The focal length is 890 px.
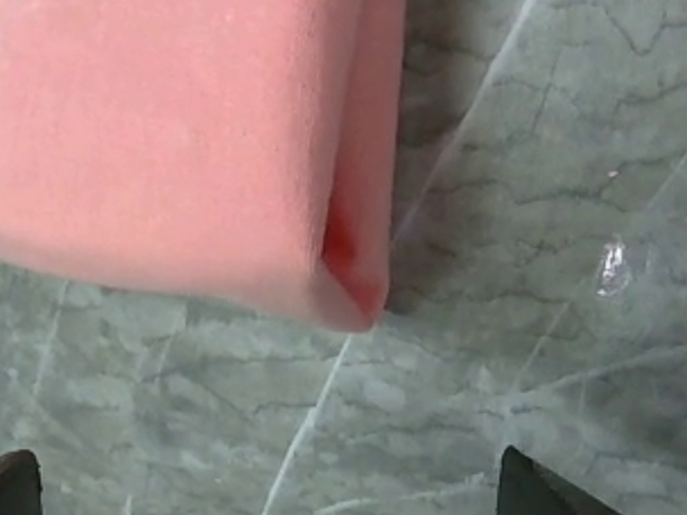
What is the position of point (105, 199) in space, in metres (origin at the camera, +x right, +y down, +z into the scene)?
(-0.045, -0.011, 0.167)

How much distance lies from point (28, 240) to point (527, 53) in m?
0.10

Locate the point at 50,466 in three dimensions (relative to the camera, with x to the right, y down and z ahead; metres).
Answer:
(-0.087, 0.062, 0.255)

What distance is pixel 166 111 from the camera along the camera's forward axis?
15.6 cm

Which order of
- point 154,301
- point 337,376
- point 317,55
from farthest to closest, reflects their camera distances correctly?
point 154,301, point 337,376, point 317,55

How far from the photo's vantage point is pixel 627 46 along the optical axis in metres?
0.15

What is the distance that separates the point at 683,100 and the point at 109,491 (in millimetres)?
179

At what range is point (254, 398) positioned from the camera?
20.6 centimetres

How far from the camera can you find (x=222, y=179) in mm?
151

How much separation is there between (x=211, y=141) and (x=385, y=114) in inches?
1.17

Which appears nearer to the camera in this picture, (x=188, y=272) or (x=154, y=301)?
(x=188, y=272)

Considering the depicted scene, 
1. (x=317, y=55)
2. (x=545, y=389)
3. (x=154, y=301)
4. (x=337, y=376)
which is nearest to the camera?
(x=317, y=55)

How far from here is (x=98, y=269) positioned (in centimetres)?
17.6

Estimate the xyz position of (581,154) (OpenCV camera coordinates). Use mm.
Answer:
(40, -17, 154)

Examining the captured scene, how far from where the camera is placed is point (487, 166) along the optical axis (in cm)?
16.3

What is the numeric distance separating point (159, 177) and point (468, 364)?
0.07 metres

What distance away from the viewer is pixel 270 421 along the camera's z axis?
8.07 inches

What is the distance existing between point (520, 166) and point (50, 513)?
18.4 cm

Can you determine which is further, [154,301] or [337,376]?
[154,301]

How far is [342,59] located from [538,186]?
4.1 centimetres

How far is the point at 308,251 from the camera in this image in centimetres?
14.7

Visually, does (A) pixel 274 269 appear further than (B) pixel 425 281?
No

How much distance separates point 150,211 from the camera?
0.16 metres
